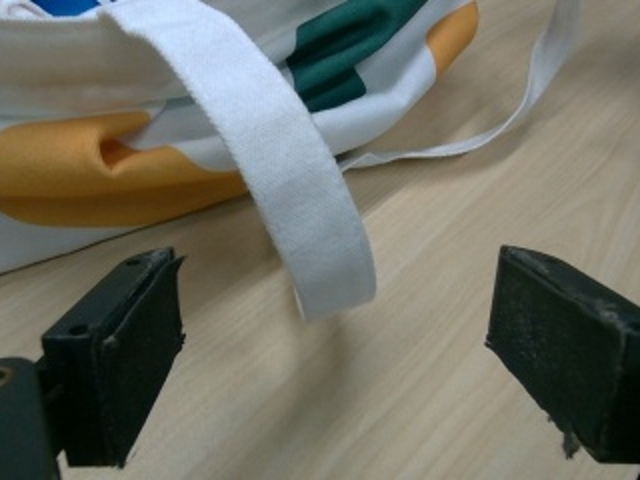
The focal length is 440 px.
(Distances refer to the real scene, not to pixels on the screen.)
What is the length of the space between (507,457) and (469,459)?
0.01 m

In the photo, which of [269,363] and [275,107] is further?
[269,363]

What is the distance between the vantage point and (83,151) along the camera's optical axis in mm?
127

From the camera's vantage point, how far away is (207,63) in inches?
4.14

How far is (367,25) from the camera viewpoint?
0.611ft

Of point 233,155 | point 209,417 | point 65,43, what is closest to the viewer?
point 233,155

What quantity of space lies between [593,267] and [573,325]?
165mm

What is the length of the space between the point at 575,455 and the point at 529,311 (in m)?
0.11

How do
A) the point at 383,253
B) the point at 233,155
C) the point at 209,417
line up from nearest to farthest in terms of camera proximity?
the point at 233,155 < the point at 209,417 < the point at 383,253

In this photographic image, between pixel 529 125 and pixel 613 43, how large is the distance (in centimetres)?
16.2

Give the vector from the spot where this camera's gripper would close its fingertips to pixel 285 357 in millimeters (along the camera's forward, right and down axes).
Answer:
(54, -19, 38)

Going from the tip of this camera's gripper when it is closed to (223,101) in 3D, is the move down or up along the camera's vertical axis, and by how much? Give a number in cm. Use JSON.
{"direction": "up", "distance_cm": 4.1}

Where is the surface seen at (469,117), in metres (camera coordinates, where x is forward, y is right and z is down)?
(0.280, 0.094, -0.078)

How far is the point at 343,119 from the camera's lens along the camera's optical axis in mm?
185

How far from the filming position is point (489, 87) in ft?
1.00

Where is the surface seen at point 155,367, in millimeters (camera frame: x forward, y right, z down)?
(81, -32, 24)

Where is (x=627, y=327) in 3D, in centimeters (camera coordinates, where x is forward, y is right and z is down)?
(6.6, 4.6, 1.3)

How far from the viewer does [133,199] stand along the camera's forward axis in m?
0.17

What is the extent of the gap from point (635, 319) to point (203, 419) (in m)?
0.13

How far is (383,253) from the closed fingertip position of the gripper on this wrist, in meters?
0.09

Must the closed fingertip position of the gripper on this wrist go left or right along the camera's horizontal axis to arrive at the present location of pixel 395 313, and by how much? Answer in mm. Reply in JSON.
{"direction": "right", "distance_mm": 27}

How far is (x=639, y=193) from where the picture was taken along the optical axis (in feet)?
0.83

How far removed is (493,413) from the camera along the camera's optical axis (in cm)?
16.4

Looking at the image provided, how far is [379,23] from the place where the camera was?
0.616 feet

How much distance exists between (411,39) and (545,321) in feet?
0.58

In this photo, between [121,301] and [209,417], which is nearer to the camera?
[121,301]

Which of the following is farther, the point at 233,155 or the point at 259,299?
the point at 259,299
